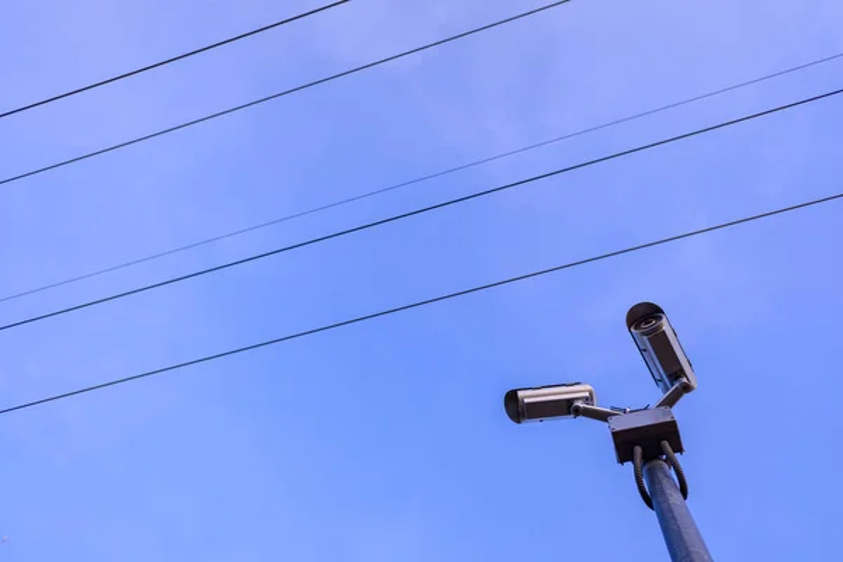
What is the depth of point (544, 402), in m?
2.941
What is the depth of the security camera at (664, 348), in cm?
285.2
